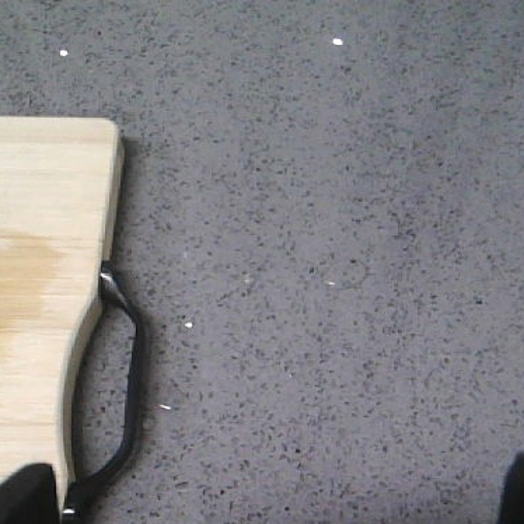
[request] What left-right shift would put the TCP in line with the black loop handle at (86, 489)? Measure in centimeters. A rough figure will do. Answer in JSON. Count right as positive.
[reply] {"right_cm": -7}
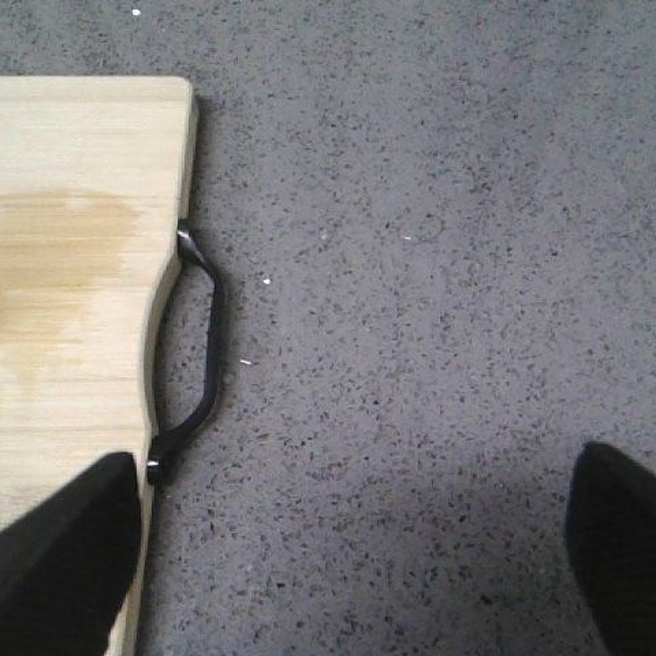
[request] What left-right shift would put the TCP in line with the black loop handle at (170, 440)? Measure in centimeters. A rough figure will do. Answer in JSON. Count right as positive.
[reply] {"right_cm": -7}
